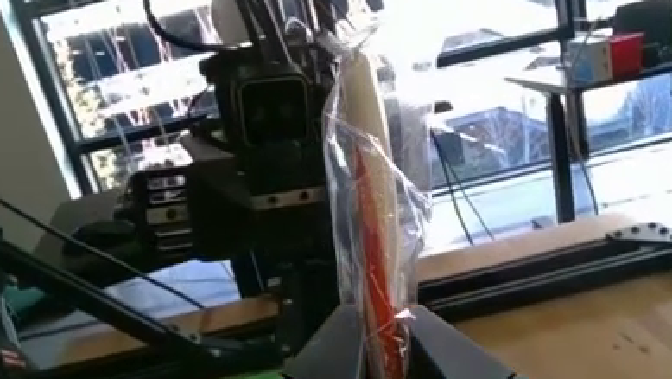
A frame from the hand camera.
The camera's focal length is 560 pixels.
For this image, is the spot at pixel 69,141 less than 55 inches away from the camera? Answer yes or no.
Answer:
No
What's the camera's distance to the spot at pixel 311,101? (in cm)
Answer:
36.3 centimetres
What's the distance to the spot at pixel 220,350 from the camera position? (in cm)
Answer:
55.5 centimetres
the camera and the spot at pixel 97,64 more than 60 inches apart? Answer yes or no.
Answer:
Yes
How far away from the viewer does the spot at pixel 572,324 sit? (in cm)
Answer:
51.6 centimetres
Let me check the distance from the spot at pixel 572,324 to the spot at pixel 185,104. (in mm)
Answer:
3091 millimetres
